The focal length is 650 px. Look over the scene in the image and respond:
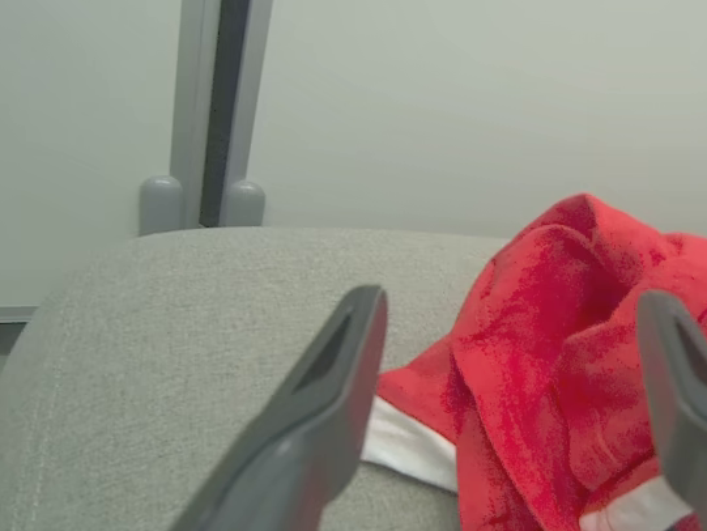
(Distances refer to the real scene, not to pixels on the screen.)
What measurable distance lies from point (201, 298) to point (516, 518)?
0.693 feet

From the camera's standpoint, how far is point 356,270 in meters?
0.405

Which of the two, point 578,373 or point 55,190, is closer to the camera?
point 578,373

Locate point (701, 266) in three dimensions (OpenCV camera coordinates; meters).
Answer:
(0.117, 0.000, 0.200)

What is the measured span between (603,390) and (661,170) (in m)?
0.775

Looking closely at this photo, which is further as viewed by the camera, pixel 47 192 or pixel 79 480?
pixel 47 192

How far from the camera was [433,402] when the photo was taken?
0.256m

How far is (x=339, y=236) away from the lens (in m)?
0.466

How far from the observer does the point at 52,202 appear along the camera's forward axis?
28.01 inches

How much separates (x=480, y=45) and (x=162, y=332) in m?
0.515

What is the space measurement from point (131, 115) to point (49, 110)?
6.6cm

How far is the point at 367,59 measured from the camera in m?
0.698

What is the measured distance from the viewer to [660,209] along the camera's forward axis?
3.014ft

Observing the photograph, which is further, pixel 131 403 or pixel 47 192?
pixel 47 192

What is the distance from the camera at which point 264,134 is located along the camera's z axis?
28.47 inches

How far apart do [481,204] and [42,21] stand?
1.616 ft

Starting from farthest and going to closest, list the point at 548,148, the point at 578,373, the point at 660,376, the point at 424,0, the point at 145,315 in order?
the point at 548,148
the point at 424,0
the point at 145,315
the point at 578,373
the point at 660,376

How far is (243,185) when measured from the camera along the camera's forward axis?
0.745m

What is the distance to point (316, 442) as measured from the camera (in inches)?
3.20

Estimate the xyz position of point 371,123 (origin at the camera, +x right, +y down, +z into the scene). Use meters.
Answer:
(0.021, -0.159, 0.739)

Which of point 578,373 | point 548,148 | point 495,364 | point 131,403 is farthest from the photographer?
point 548,148

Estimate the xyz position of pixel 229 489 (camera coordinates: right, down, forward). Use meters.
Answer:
(-0.013, 0.024, 0.074)

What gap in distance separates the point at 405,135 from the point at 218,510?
2.332 ft
